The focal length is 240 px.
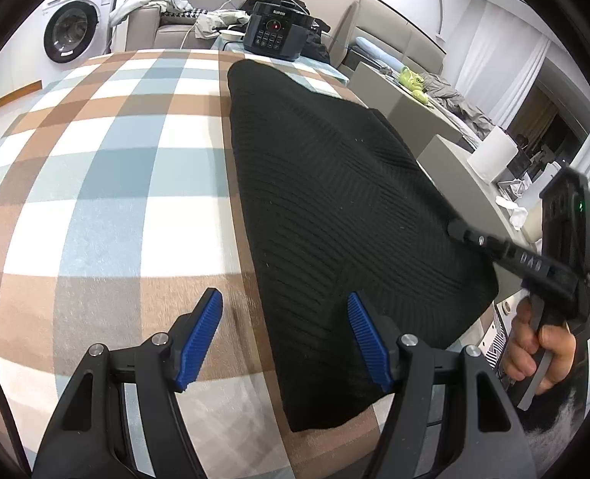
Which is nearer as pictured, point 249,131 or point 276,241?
point 276,241

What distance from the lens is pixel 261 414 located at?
0.379 feet

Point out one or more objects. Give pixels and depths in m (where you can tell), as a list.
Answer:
- grey counter (443, 155): 0.427 m
- black knit garment (329, 182): 0.178 m
- washing machine (71, 31)
- checked tablecloth (119, 182): 0.162 m
- black pressure cooker (275, 28)
- paper roll (491, 154)

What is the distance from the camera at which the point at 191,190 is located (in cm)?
18.7

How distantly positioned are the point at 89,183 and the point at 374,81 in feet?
3.503

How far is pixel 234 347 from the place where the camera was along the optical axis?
0.135 metres

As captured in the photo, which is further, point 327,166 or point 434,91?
point 434,91

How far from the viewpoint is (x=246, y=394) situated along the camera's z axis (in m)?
0.120

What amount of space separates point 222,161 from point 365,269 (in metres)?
0.170

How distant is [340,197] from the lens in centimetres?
17.3

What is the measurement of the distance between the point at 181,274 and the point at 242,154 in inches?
4.26

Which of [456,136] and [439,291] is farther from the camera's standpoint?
[456,136]

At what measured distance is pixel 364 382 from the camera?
0.112 m

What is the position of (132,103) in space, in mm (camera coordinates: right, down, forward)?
(-220, -186, 224)

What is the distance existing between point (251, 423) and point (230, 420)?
13mm

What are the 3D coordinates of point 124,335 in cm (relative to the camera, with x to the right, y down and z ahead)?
(-10.4, 6.1, 10.8)

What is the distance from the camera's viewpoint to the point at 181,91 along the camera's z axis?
0.274 m

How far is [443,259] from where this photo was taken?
0.608 ft
